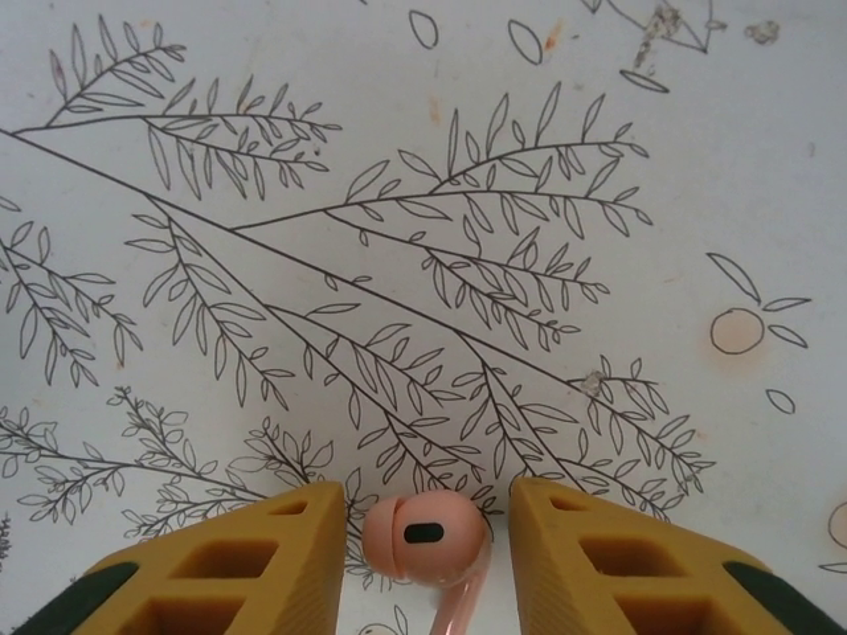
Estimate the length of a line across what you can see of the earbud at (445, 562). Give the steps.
Real span ≈ 2.1 cm
Edges: (368, 562), (489, 562)
Span in the image = 489 - 368 = 121 px
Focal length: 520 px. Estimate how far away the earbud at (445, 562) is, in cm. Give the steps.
Depth = focal length × real span / span in the image = 520 × 2.1 / 121 = 9.0 cm
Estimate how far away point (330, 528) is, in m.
0.08
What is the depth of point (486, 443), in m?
0.09
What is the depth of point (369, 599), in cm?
10.1
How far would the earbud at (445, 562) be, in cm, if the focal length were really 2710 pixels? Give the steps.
Depth = focal length × real span / span in the image = 2710 × 2.1 / 121 = 47.0 cm
